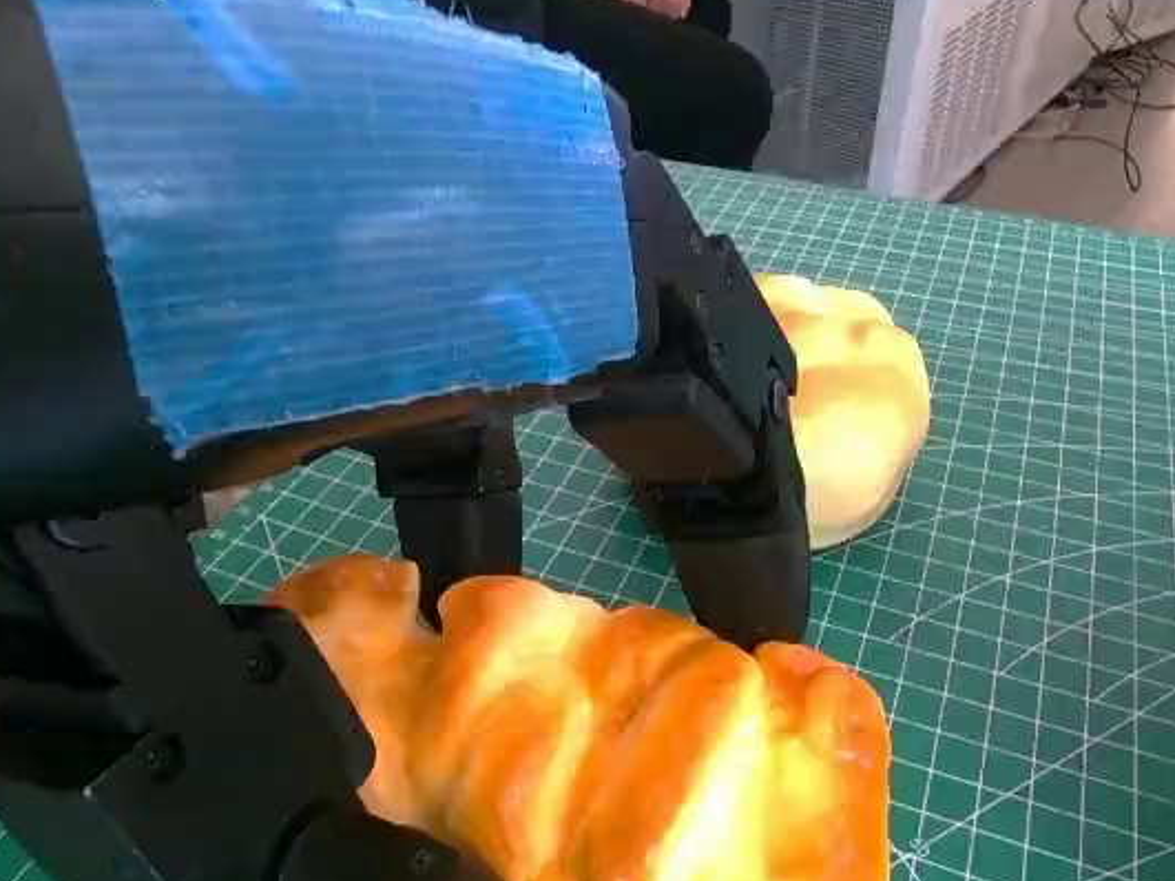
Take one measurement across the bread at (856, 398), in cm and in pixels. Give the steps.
Real size ≈ 5.7 cm
Edge pixels: (834, 289), (880, 515)
Size in pixels = √((880 − 834)² + (515 − 289)²) = 231 px
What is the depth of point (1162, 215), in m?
1.810
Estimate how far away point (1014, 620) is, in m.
0.199
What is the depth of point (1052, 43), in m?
2.016
